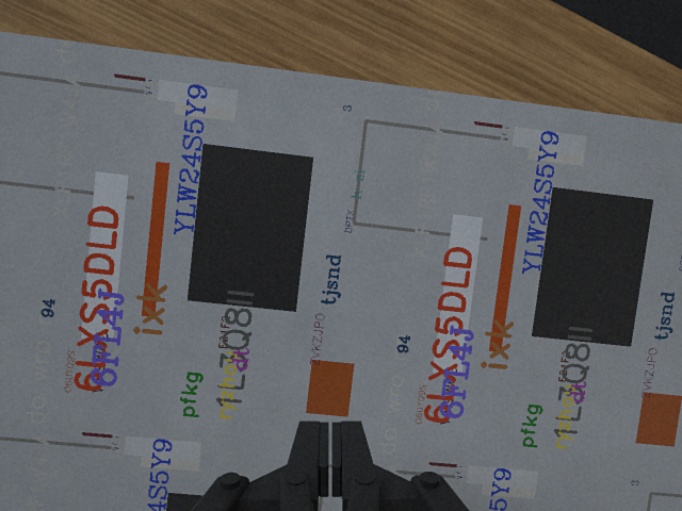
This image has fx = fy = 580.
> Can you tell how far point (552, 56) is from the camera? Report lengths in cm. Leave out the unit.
19.1
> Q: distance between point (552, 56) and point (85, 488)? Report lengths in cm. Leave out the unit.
20.8
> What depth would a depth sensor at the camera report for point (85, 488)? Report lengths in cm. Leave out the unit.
19.1
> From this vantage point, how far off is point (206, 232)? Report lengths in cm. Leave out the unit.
18.7
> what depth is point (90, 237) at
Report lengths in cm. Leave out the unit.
18.5
